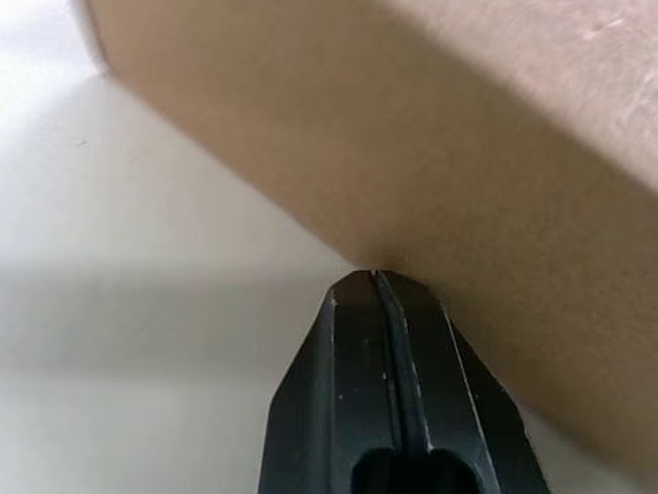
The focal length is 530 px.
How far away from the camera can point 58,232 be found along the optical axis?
0.105m

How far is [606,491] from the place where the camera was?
93 mm

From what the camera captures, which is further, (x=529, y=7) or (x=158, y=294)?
(x=158, y=294)

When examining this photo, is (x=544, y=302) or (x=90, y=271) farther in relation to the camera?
(x=90, y=271)

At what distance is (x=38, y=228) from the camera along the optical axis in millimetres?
105

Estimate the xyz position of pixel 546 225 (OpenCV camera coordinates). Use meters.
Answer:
(0.026, -0.003, 0.061)

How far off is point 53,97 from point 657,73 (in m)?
0.117

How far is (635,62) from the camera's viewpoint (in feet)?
0.199

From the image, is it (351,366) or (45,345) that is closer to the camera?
(351,366)

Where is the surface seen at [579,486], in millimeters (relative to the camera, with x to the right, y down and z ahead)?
(45, 43, 92)

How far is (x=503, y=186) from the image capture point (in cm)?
6.2

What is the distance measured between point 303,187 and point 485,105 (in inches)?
1.73

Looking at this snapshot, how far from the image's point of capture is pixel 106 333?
3.77 inches

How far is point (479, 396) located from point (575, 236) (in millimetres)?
22

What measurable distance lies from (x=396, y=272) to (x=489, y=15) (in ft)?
0.143

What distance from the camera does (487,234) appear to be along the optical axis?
6.8 centimetres

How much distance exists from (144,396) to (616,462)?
0.085 m

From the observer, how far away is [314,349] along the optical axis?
0.072 m

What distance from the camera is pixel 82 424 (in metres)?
0.088

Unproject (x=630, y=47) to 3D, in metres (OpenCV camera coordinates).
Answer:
(0.036, -0.024, 0.062)

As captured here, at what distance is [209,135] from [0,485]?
0.072 metres
